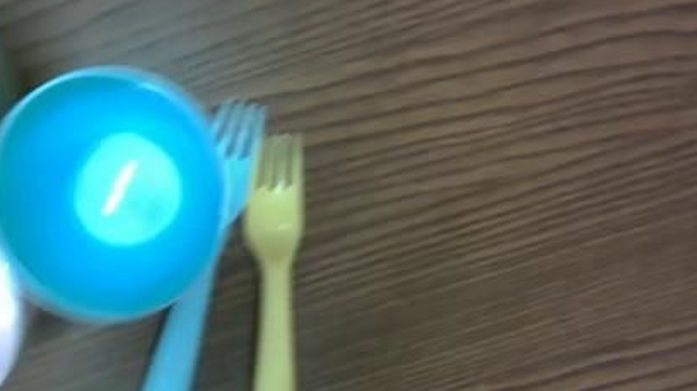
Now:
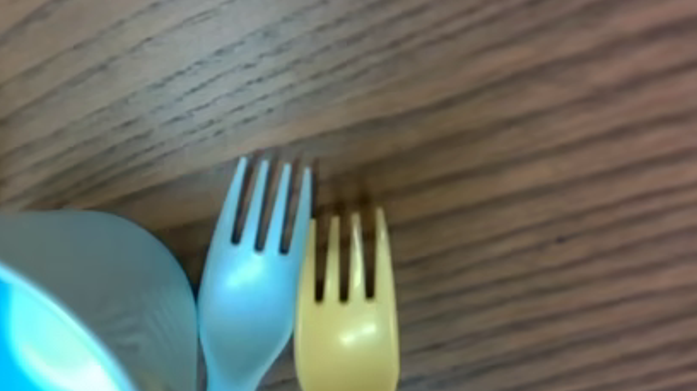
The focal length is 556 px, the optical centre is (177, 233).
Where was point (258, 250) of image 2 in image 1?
[228, 157]
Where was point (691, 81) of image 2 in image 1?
[438, 86]
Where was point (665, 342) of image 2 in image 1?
[429, 218]
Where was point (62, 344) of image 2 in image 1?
[110, 204]
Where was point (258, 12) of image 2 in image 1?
[236, 28]
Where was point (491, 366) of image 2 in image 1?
[347, 230]
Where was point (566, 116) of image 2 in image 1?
[385, 98]
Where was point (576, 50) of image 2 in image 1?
[389, 66]
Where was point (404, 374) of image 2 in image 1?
[302, 234]
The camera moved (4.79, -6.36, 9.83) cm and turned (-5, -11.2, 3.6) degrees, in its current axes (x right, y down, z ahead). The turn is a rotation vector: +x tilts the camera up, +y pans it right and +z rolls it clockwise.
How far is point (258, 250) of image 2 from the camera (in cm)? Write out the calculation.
Match in image 1: (228, 157)
Lens distortion: small
With the camera's turn undone = (228, 157) rotated by (5, 11.2, -3.6) degrees = (336, 96)
Shift in y = 96 − 250 = -154 px
Pixels from centre = 96 − 233 = -137 px
Depth = (focal length × move down − pixels from centre × move ahead) / shift = (556 × (-6.36) − (-137) × 9.83) / (-154) = (-3536.16 − (-1346.71)) / (-154) = -2189.45 / (-154) = 14.2 cm
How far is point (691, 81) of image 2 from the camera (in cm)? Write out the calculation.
Match in image 1: (438, 86)
Lens distortion: small
With the camera's turn undone = (438, 86) rotated by (5, 11.2, -3.6) degrees = (584, -12)
Shift in x = 584 − 691 = -107 px
Pixels from centre = 584 − 177 = 407 px
Depth = (focal length × move right − pixels from centre × move ahead) / shift = (556 × 4.79 − 407 × 9.83) / (-107) = (2663.24 − 4000.81) / (-107) = -1337.57 / (-107) = 12.5 cm
